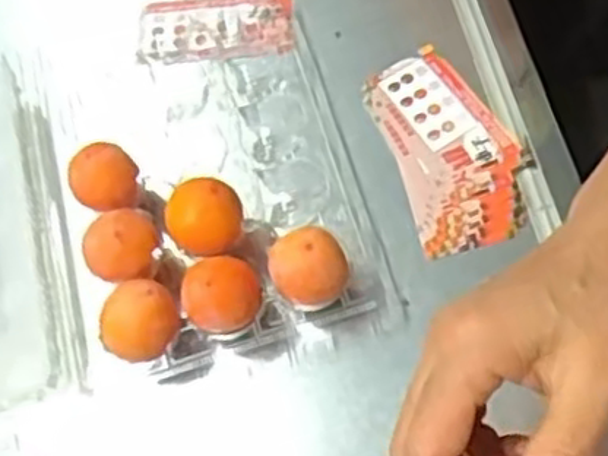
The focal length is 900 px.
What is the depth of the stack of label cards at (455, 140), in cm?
52.1
